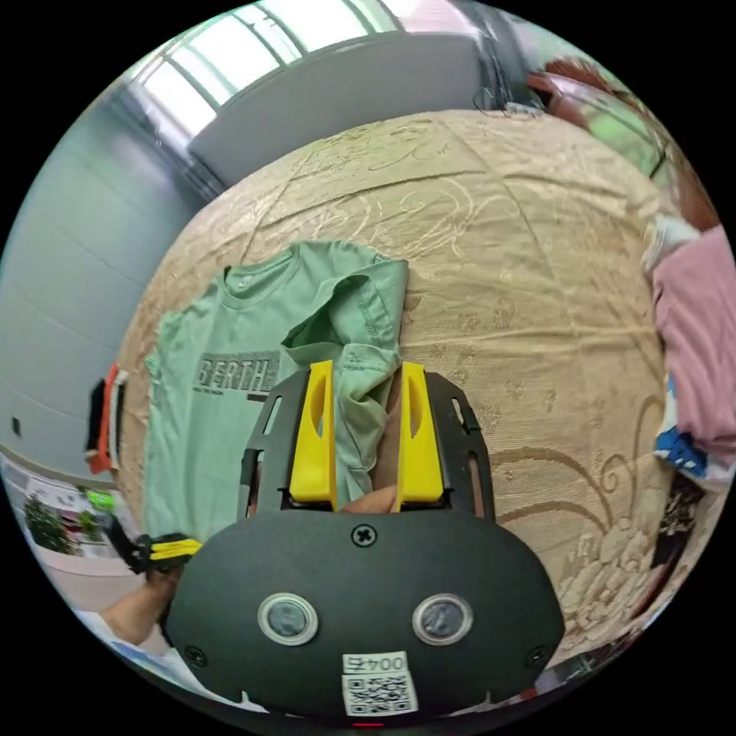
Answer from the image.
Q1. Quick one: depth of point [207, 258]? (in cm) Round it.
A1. 48cm.

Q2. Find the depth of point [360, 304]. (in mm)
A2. 223mm.

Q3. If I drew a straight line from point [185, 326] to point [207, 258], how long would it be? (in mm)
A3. 261mm.

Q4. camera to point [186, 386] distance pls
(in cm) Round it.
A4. 31cm.

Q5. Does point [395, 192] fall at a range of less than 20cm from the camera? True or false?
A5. False.

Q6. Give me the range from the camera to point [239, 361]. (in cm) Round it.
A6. 29cm.

